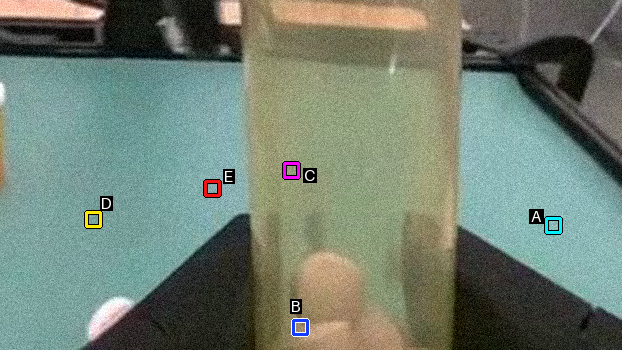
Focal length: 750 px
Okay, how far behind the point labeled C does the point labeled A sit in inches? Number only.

18.1

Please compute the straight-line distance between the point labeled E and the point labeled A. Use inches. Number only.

9.3

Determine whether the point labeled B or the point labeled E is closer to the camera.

point labeled B

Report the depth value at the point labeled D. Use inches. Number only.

18.2

